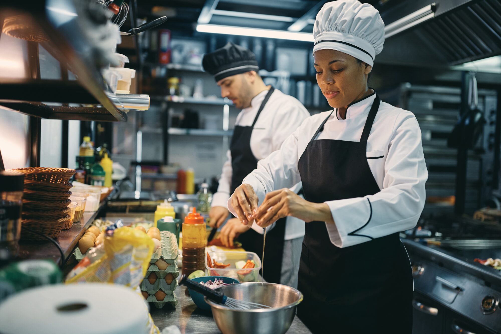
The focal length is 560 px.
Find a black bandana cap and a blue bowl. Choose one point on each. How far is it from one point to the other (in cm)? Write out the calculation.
Black bandana cap: pixel (229, 61), depth ≈ 254.3 cm
Blue bowl: pixel (200, 296), depth ≈ 155.8 cm
Gap across the image ≈ 84.9 cm
Depth gap = 254.3 - 155.8 = 98.5 cm
Distance = sqrt(gap across the image^2 + depth gap^2) = sqrt(84.9^2 + 98.5^2) = 130.0 cm
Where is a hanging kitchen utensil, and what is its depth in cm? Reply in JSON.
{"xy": [469, 120], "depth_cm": 280.8}
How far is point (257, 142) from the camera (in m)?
2.514
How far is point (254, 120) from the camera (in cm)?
257.2
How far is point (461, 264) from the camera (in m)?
2.194
